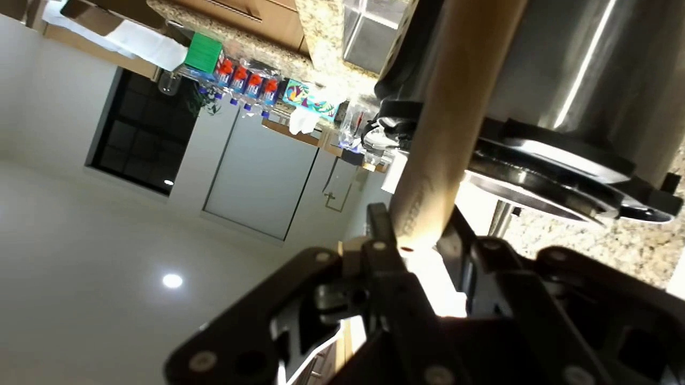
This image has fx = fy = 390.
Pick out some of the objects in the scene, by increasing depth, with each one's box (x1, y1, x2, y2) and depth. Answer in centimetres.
- stainless steel sink: [342, 0, 407, 73]; 107.0 cm
- green box: [184, 33, 223, 74]; 144.0 cm
- colorful tissue box: [283, 79, 339, 121]; 163.5 cm
- plastic water bottle: [215, 58, 237, 87]; 164.3 cm
- plastic water bottle: [229, 66, 249, 96]; 167.0 cm
- plastic water bottle: [259, 76, 279, 119]; 167.9 cm
- plastic water bottle: [241, 72, 264, 118]; 171.5 cm

